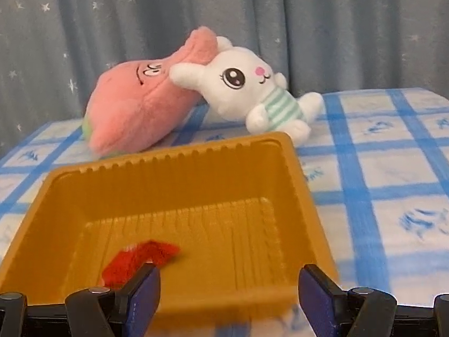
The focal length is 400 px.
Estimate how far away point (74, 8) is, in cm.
72.6
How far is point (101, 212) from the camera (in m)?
0.44
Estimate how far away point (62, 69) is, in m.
0.78
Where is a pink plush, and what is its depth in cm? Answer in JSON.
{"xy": [133, 106], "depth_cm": 52.3}
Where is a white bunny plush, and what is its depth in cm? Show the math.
Position in the image: (237, 84)
Edge pixels: (205, 64), (310, 130)
Apparent size = √((310 - 205)² + (130 - 64)²) = 124 px
Real size ≈ 15.4 cm
Depth = focal length × real size / apparent size = 400 × 15.4 / 124 = 49.7 cm
